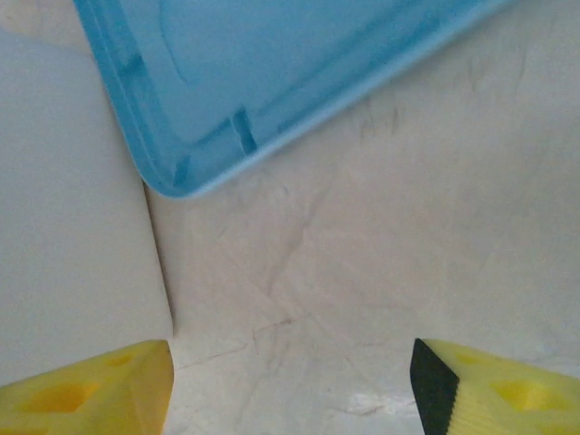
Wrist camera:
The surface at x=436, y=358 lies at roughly 78 mm from the camera.
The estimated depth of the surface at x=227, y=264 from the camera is 199 mm.
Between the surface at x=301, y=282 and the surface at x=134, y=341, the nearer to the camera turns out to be the surface at x=301, y=282.
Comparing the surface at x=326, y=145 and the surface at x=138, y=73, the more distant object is the surface at x=138, y=73.
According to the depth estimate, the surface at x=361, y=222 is 150 mm from the camera.
